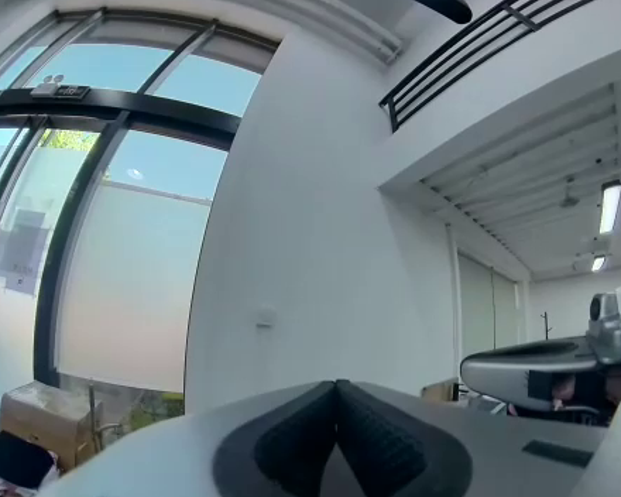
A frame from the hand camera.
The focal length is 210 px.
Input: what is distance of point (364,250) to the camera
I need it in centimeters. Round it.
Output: 150
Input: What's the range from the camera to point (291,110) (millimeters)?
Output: 1566
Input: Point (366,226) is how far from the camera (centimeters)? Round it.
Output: 157
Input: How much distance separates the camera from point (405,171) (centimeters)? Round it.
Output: 154
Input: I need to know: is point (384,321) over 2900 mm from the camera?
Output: no
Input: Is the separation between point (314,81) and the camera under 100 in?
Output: yes
